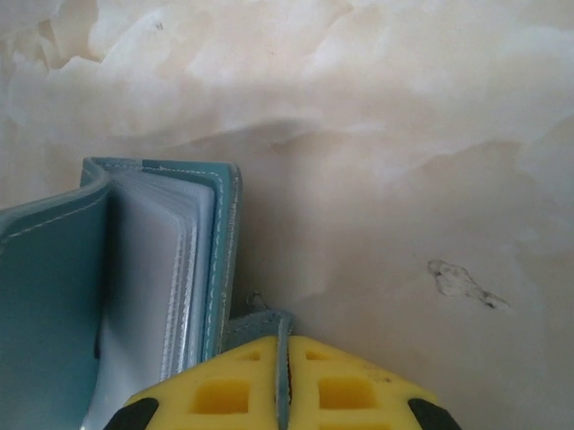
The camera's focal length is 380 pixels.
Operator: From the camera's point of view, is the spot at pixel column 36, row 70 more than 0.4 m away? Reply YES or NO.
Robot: NO
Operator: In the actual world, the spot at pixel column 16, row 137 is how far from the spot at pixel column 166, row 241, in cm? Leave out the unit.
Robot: 12.5
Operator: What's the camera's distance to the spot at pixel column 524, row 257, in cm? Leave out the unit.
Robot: 7.6
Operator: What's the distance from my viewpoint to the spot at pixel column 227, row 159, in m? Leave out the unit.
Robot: 0.111
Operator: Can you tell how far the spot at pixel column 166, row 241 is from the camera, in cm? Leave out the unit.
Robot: 9.6
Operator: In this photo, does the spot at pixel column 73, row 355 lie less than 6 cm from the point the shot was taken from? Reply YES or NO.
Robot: NO
